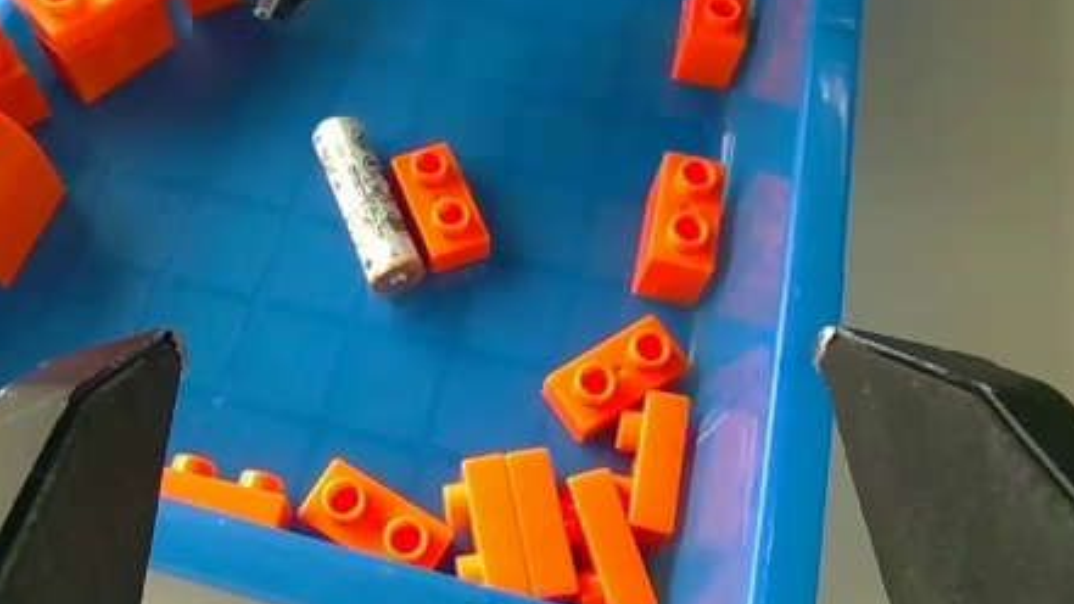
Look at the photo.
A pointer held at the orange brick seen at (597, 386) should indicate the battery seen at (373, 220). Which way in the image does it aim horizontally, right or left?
Left.
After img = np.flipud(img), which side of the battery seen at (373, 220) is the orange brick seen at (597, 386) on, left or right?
Right.
